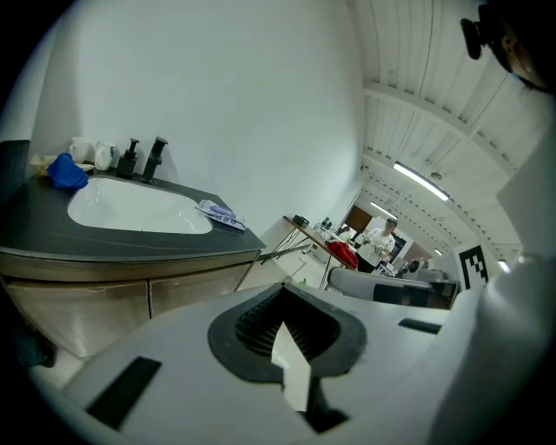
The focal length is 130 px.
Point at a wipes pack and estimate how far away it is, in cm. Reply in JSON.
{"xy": [221, 215], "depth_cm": 49.5}
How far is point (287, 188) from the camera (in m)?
1.301
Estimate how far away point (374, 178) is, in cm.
405.7
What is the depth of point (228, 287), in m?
0.498
